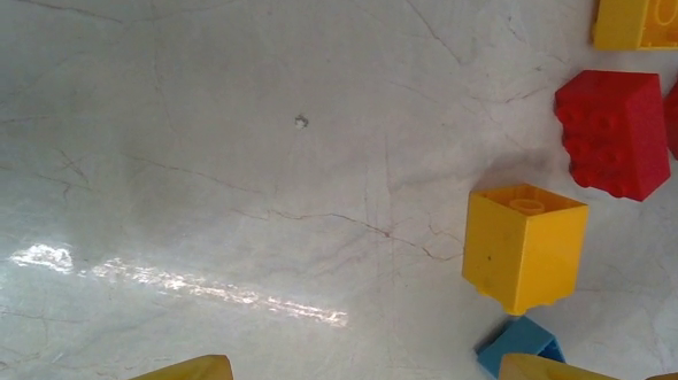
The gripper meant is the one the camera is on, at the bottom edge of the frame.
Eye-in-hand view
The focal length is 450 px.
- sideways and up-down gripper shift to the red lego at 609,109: right 92 mm, up 32 mm
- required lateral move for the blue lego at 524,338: right
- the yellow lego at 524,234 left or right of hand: right
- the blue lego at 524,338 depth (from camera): 204 mm
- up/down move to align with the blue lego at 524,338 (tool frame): down 70 mm
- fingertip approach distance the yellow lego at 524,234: 69 mm
